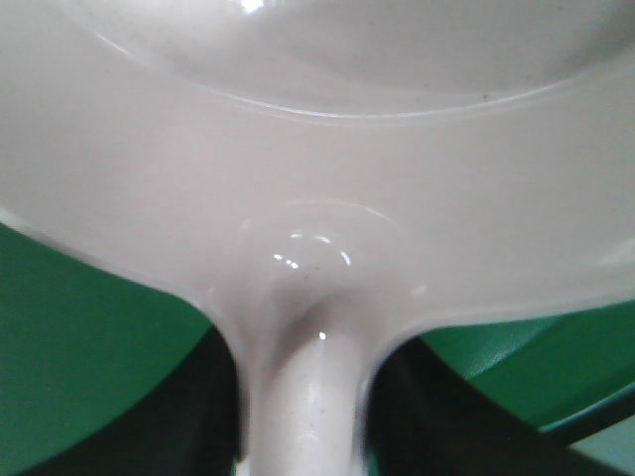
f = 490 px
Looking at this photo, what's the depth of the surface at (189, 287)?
About 100 mm.
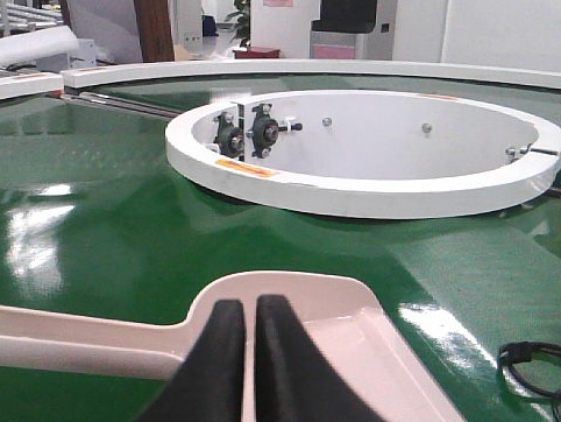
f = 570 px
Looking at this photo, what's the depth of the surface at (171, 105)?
About 1217 mm.
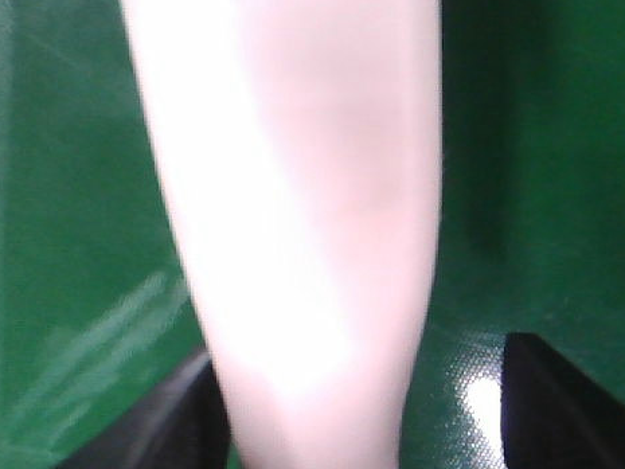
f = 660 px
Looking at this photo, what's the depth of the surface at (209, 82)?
About 84 mm.
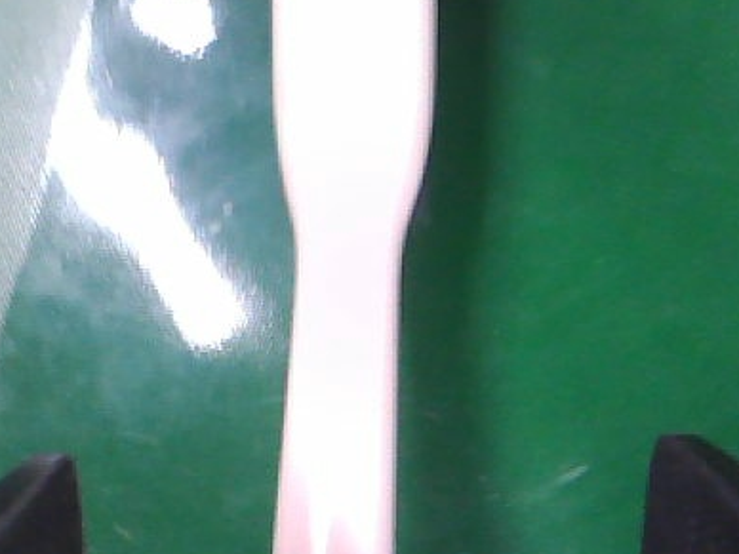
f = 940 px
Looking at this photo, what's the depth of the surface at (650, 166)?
About 269 mm.
